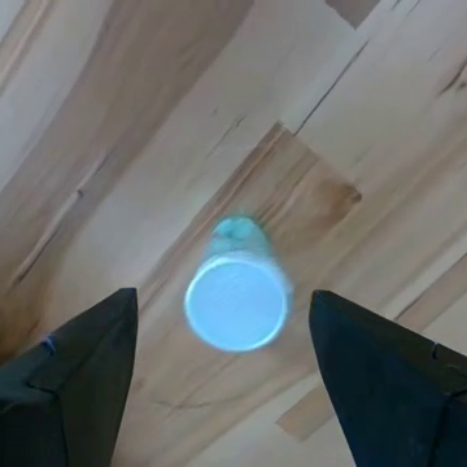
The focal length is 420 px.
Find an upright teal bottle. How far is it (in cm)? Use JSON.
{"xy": [238, 301], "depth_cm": 11.1}
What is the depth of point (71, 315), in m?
0.19
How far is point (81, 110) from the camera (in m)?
0.16
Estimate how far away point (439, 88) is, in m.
0.15
